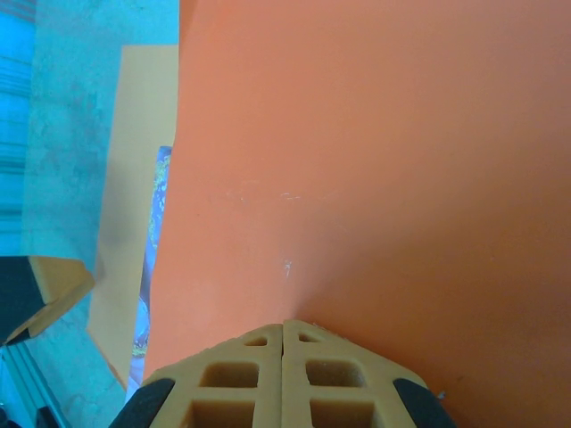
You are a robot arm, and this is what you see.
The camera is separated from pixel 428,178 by 7.5 cm.
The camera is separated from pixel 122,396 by 30.5 cm.
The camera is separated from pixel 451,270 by 7.3 cm.
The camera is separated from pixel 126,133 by 29.7 cm.
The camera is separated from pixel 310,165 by 9.3 cm.
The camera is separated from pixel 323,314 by 9.1 cm.
